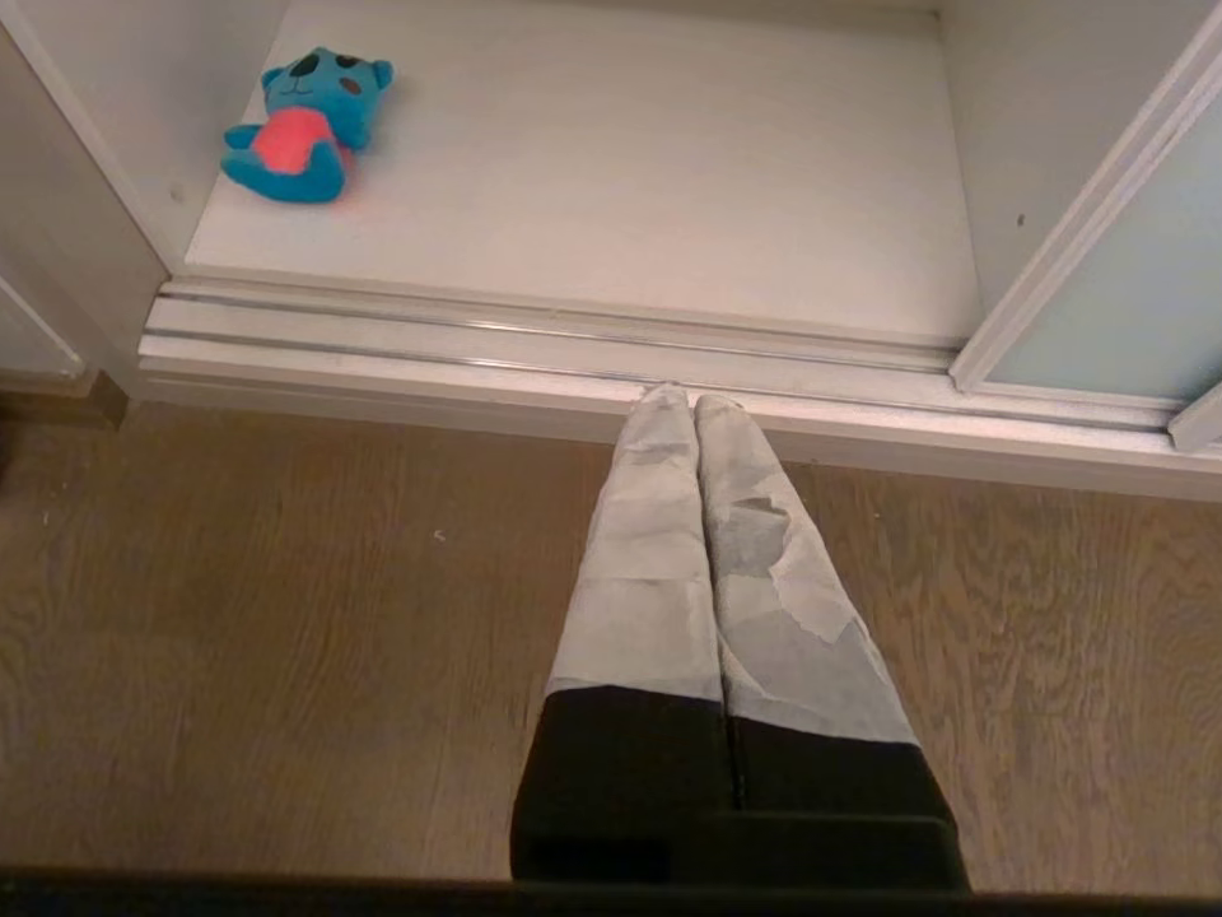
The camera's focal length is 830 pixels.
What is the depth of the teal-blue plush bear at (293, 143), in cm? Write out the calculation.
Real size ≈ 15.3 cm
Edge pixels: (264, 195), (344, 55)
Size in the image = √((344 - 264)² + (195 - 55)²) = 161 px
Depth = focal length × real size / size in the image = 830 × 15.3 / 161 = 78.9 cm
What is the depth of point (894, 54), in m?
0.926
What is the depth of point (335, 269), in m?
0.764
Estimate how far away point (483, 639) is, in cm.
70.1
